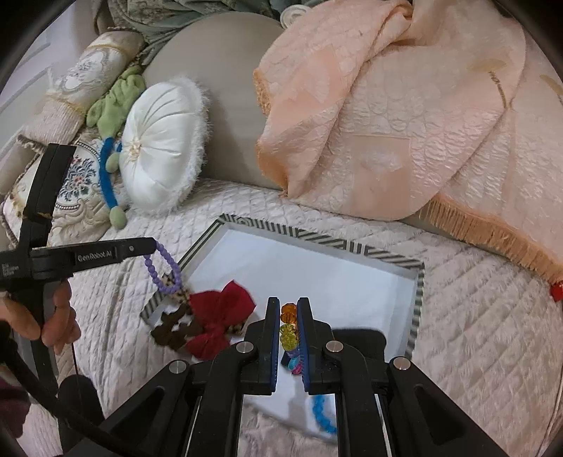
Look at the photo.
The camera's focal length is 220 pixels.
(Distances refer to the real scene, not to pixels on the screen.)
distance from the point at (x=242, y=390) to the point at (x=104, y=317) is roughly 0.419 metres
Measured from the camera, the point at (x=380, y=174) is 0.282 metres away.
Between the point at (x=418, y=280) and the point at (x=104, y=317), the lens is nearest to the point at (x=418, y=280).
